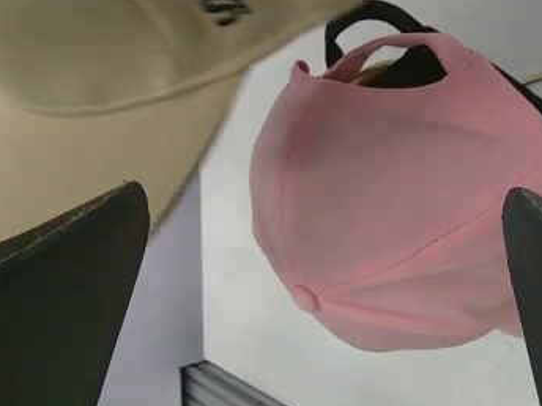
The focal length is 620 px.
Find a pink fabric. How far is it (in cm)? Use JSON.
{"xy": [378, 184], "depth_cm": 28.0}
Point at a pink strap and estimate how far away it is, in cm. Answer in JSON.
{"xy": [449, 51], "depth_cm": 29.3}
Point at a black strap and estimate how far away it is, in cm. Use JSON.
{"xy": [378, 14], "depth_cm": 31.5}
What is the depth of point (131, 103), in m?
0.185
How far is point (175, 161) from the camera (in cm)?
19.4
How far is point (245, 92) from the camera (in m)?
0.828
